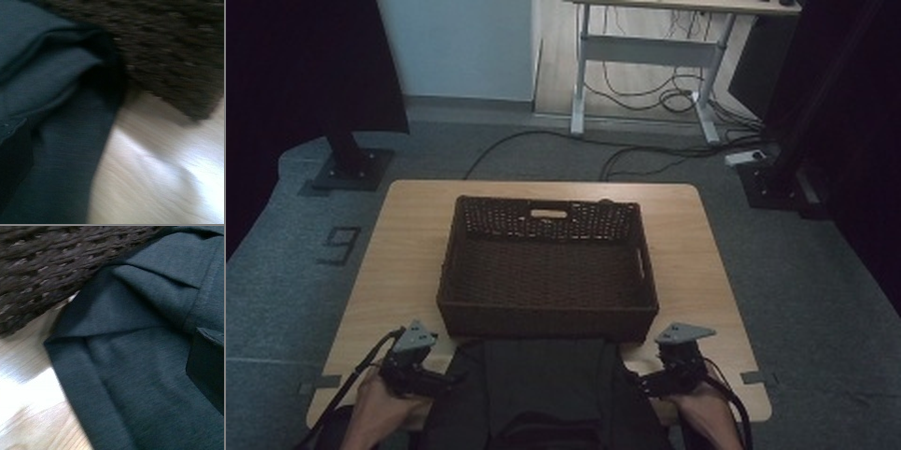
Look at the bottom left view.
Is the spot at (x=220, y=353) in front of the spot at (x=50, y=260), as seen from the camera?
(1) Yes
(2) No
(1) Yes
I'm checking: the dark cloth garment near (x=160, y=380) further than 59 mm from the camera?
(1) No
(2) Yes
(2) Yes
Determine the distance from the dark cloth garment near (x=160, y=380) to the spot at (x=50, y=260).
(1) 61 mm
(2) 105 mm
(2) 105 mm
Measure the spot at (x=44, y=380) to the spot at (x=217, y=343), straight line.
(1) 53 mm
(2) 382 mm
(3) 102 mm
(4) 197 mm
(3) 102 mm
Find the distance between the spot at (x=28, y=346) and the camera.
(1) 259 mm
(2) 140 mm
(2) 140 mm
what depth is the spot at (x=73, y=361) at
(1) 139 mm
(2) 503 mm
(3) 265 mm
(1) 139 mm
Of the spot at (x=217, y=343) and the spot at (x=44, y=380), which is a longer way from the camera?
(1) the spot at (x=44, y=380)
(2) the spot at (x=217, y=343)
(1) the spot at (x=44, y=380)
